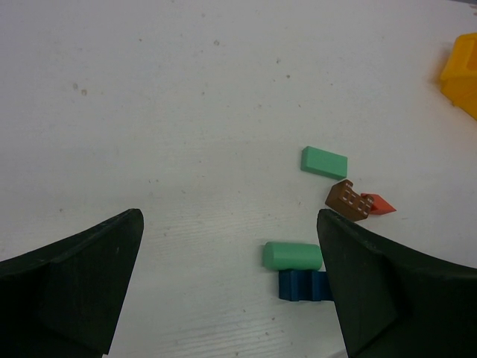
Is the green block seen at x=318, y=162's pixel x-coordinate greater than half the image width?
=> Yes
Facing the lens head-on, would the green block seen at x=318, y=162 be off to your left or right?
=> Left
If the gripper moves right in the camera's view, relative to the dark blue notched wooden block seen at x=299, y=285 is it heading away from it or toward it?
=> Toward it
